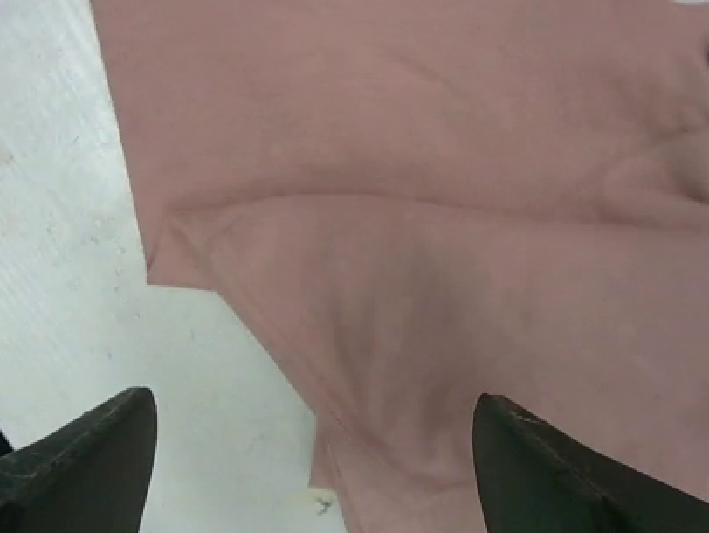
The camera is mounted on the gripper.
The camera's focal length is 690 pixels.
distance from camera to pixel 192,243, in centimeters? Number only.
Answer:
25.8
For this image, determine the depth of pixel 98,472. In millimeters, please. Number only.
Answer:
107
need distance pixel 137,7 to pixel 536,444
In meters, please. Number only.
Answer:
0.203
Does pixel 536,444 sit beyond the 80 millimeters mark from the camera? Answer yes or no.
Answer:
yes
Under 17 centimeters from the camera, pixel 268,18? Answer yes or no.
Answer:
no
